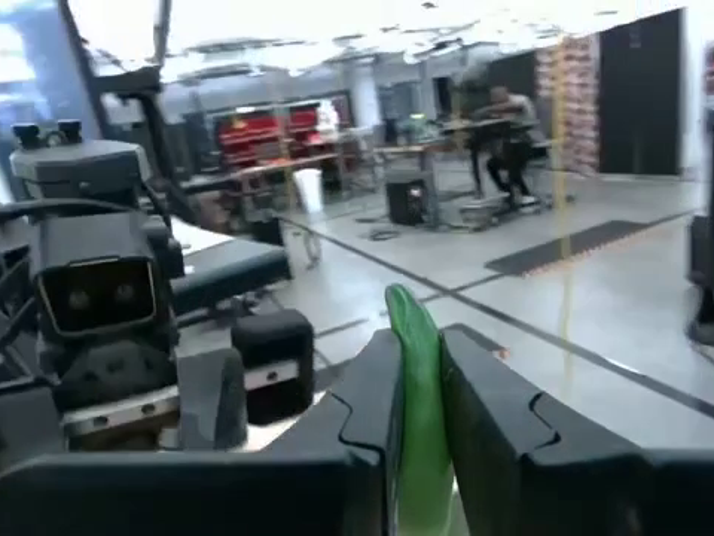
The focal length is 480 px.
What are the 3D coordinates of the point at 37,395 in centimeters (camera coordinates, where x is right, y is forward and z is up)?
(-12.9, 19.8, -5.2)

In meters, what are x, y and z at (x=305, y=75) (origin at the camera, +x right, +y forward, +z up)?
(-0.499, 4.759, 1.893)

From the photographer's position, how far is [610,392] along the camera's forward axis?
1.940 metres

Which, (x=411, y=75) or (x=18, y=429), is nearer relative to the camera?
(x=18, y=429)

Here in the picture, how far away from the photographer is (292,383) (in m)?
0.269

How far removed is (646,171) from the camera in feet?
17.662

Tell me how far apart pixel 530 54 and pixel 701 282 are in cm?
358.9

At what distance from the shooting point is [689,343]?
219.6cm

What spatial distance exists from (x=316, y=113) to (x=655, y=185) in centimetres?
384.1

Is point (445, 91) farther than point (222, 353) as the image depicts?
Yes

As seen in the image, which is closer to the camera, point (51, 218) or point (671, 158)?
point (51, 218)

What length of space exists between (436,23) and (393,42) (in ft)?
1.609

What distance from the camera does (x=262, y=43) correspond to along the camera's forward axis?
4.553 meters

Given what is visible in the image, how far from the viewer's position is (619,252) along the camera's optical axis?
3506mm

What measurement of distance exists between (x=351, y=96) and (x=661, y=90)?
11.054 ft

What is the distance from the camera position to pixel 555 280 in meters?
3.215

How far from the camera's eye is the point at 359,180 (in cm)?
515.2
